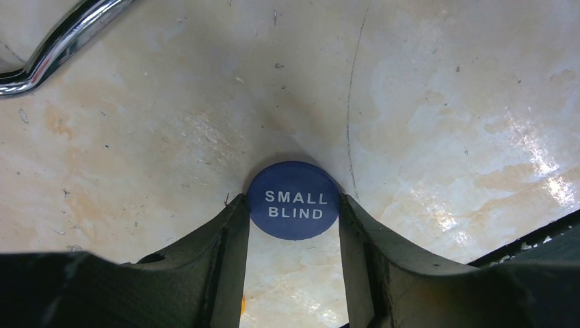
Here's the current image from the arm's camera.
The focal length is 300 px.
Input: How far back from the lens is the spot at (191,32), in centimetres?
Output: 11.3 centimetres
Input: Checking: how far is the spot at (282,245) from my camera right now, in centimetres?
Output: 16.9 centimetres
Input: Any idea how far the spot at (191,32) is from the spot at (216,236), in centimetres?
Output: 7.8 centimetres
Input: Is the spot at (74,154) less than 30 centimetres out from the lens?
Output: Yes
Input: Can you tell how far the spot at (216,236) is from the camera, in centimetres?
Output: 9.2 centimetres
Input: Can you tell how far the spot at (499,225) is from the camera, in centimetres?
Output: 15.7 centimetres
